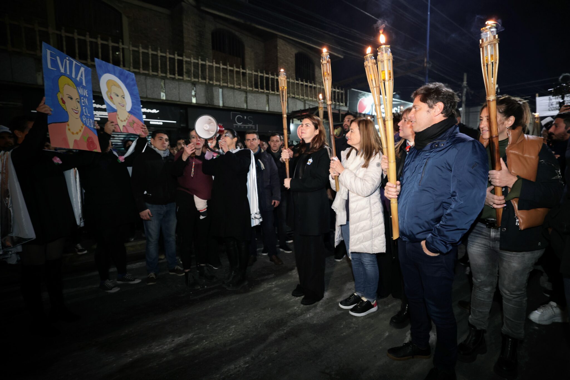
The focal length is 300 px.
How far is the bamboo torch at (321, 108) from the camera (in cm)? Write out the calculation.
Opposite edges: (320, 93), (321, 120)
Real span ≈ 36.2 cm
Span in pixels = √((321 − 320)² + (120 − 93)²) = 27 px
Distance = focal length × real span ÷ span in pixels = 300 × 36.2 ÷ 27 = 402.2 cm
